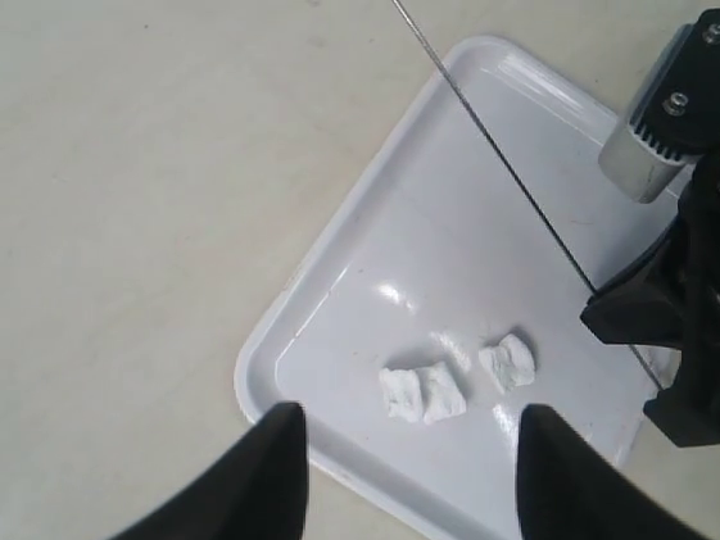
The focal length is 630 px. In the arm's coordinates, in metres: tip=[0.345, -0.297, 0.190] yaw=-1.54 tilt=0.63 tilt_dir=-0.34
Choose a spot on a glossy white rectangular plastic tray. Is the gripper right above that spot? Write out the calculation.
Glossy white rectangular plastic tray: at (434, 262)
Spot straight below the gripper: (305, 432)
Offset right in the image ≈ 0.066 m
Offset up in the image ≈ 0.090 m
Image right, in the arm's axes = (cos(yaw), sin(yaw)) = (cos(-1.54), sin(-1.54)) = (0.031, -1.000)
Image up, in the arm's axes = (-sin(yaw), cos(yaw)) = (1.000, 0.031)
Move = offset right · image right + offset up · image up = 0.066 · (0.031, -1.000) + 0.090 · (1.000, 0.031) = (0.092, -0.063) m
Target = tip + move = (0.345, -0.297) + (0.092, -0.063) = (0.437, -0.360) m
Length of the move = √(0.092² + (-0.063)²) = 0.112 m
Lined up (within 0.02 m)? 0.112 ≥ 0.02, so no
